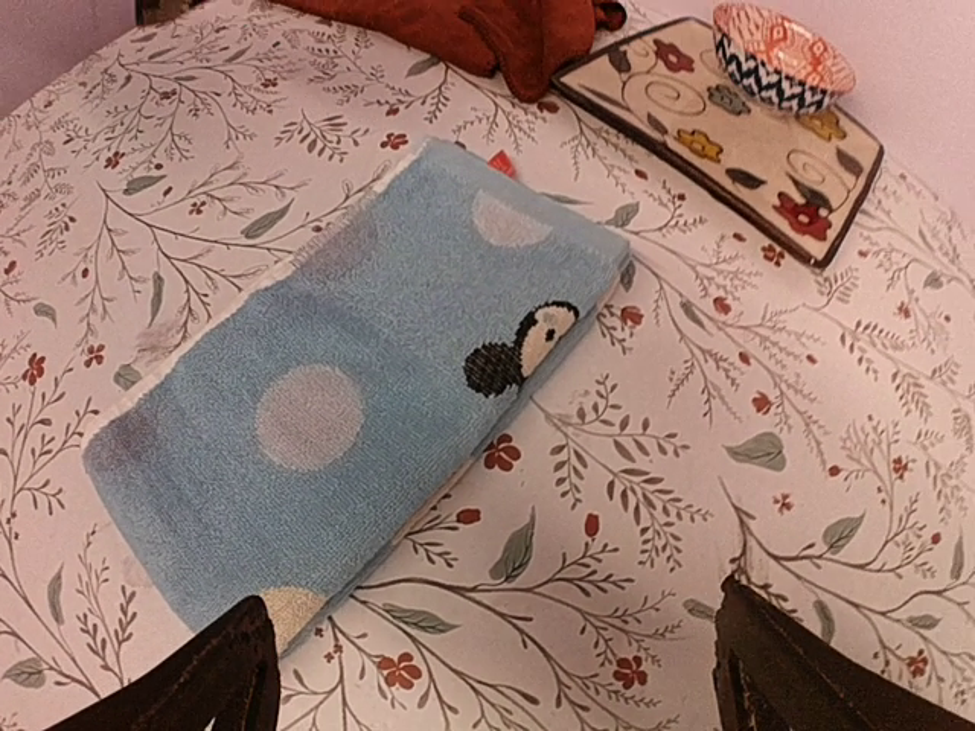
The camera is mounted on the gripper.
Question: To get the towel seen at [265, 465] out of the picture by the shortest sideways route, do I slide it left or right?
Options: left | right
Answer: left

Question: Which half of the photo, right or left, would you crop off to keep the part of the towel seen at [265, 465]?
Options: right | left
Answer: right

